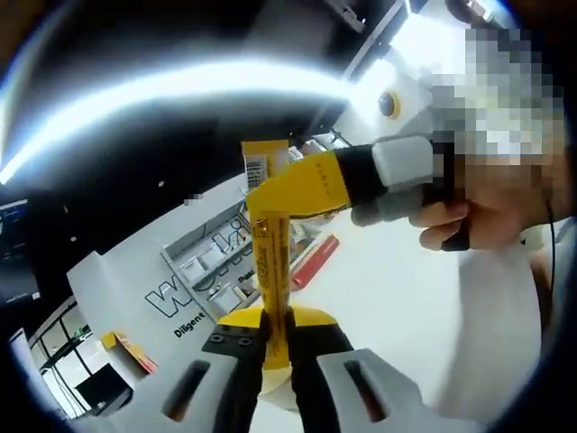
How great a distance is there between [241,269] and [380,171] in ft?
9.547

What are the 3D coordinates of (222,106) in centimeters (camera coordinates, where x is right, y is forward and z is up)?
(-87.8, 224.0, 157.4)

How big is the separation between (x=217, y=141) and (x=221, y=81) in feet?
3.478

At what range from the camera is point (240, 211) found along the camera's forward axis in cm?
326.2

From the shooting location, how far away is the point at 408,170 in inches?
3.08

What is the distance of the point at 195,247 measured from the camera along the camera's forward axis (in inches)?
104.66

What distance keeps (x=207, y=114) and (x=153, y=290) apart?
8.188ft

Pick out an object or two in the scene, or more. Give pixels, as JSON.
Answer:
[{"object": "narrow yellow coffee pouch", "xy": [270, 271]}]

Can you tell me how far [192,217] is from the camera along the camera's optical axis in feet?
9.440

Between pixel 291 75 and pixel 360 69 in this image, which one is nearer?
pixel 291 75

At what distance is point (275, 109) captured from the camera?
121.70 inches

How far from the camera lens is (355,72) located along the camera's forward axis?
3.337m

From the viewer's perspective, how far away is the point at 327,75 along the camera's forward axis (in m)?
3.072

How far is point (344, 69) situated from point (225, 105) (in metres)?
2.952

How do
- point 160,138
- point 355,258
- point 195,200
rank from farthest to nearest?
point 195,200 → point 160,138 → point 355,258

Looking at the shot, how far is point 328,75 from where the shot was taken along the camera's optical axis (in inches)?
121.39

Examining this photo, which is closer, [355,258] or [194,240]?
[355,258]

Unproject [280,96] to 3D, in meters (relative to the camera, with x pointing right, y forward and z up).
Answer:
(-0.072, 2.865, 2.172)
